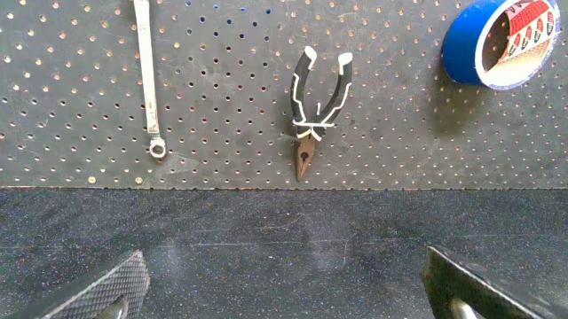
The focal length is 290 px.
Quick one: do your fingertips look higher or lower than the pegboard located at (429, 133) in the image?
In the image, the fingertips appear lower than the pegboard located at (429, 133).
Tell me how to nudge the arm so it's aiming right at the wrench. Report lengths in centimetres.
You'd go 14.6 cm to the left and 5.4 cm up.
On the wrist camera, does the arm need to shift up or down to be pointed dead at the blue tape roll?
Go up to aim at the blue tape roll.
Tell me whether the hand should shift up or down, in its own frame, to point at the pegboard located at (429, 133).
In the gripper's frame, pointing straight at the pegboard located at (429, 133) requires the gripper to move down.
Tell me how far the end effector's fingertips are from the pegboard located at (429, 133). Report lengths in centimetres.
Distance is 35.0 cm.
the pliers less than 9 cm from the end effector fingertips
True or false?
False
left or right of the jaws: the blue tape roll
Confirmed: right.
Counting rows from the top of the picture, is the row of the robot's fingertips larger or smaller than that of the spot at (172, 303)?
The row number is smaller for the robot's fingertips.
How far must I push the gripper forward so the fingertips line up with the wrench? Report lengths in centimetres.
It's 22.2 cm.
